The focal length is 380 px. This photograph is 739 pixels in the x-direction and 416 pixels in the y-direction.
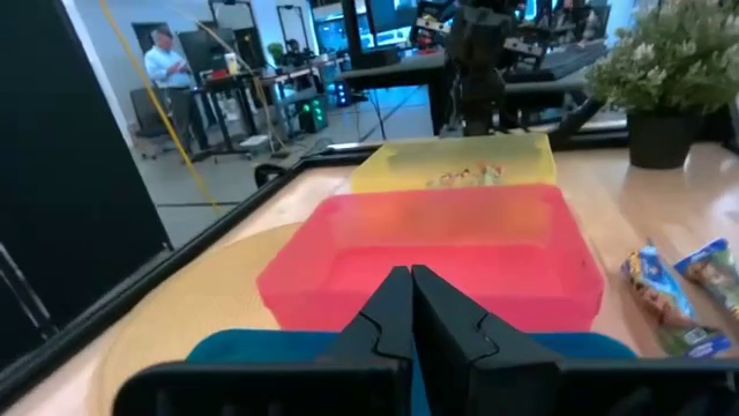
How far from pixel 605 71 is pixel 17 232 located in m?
2.68

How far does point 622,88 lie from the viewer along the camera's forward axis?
51.3 centimetres

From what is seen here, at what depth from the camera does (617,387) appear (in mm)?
36

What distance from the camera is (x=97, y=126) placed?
2441 millimetres

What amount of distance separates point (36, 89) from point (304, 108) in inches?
116.92

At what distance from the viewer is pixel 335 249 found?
462mm

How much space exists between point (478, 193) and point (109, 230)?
9.210ft

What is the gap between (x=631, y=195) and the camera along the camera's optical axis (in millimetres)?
495

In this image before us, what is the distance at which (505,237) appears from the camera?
42.9 centimetres

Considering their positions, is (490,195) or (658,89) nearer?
(490,195)

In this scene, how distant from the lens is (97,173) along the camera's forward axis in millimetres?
2430

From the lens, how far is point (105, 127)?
2.50 metres

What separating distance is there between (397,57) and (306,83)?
388.2cm

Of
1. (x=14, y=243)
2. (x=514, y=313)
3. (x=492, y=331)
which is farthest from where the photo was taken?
(x=14, y=243)

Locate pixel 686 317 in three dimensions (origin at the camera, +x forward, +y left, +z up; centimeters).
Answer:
(26.3, -22.3, -7.5)

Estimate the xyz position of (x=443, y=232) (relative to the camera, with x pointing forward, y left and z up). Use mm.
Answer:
(450, -86, -25)

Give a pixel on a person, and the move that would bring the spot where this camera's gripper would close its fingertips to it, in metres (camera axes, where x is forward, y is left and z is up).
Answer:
[174,64], offset (4.161, 2.288, 1.723)

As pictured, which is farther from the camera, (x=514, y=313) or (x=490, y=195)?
(x=490, y=195)
